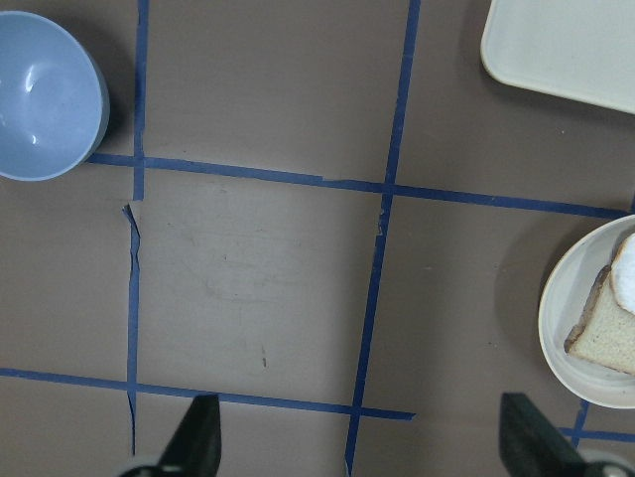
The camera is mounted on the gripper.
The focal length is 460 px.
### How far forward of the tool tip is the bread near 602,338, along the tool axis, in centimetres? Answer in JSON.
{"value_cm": 28.7}

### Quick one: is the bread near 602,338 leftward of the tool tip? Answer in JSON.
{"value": false}

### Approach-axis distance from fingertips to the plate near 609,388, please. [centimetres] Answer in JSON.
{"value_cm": 30.0}

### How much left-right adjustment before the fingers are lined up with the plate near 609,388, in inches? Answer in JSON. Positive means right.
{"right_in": 11.1}

